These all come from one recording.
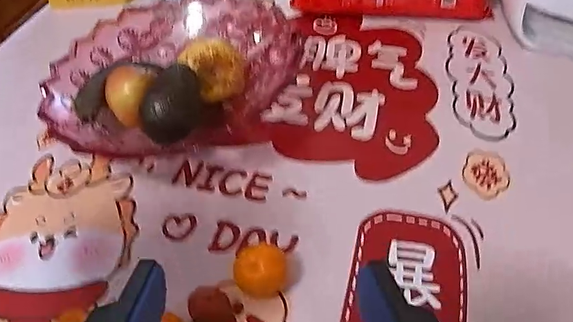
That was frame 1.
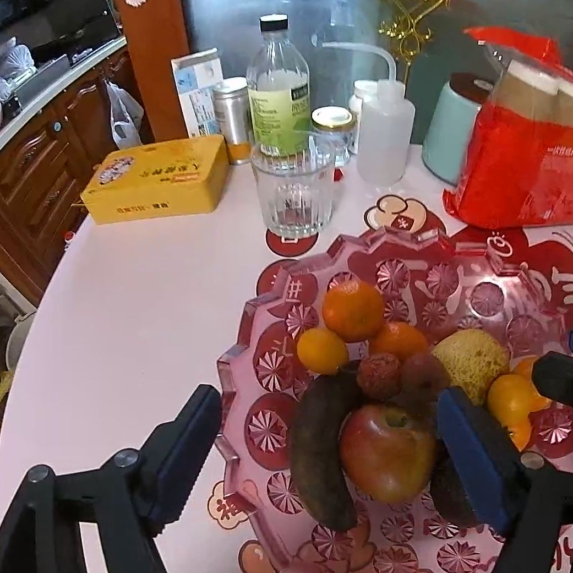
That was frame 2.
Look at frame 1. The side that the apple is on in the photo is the left.
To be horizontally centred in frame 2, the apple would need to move left.
